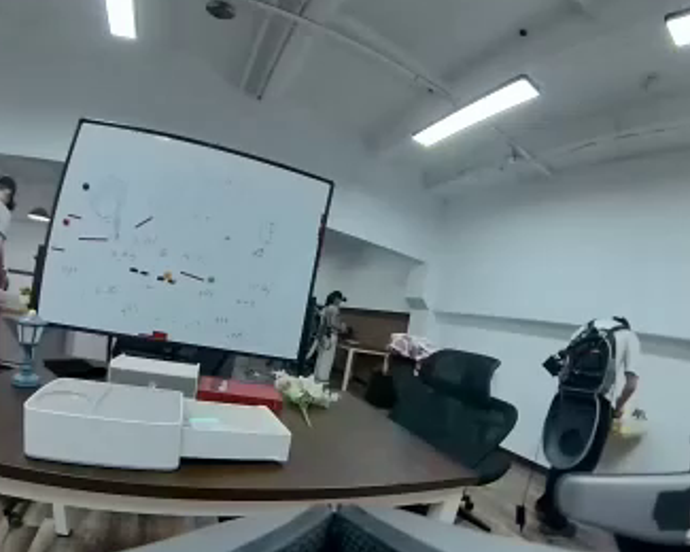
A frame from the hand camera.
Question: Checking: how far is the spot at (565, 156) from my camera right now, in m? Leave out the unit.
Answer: 2.91

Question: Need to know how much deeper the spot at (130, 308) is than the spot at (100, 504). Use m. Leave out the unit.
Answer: 0.85

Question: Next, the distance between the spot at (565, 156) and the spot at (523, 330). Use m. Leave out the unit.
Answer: 1.83

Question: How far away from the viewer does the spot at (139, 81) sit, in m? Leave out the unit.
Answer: 2.91

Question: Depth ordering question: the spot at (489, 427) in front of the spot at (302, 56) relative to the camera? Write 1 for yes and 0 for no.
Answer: 1

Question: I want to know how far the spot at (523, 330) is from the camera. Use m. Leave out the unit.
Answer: 3.08

